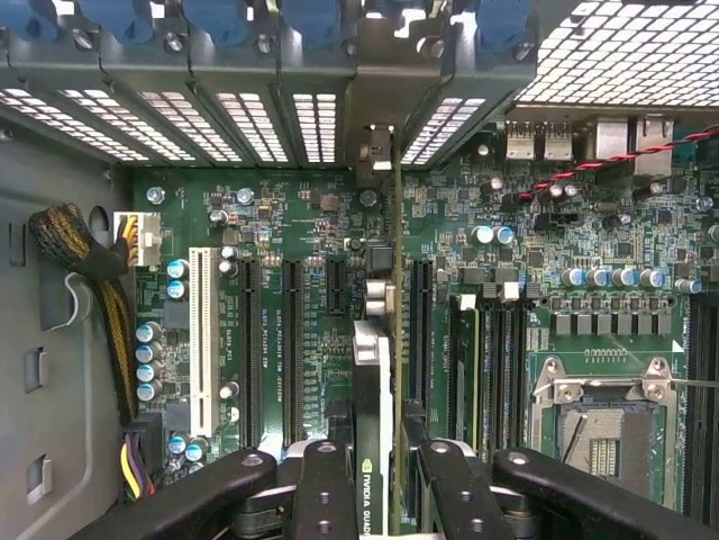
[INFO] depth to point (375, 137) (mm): 144
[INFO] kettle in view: No.
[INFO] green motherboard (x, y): (303, 225)
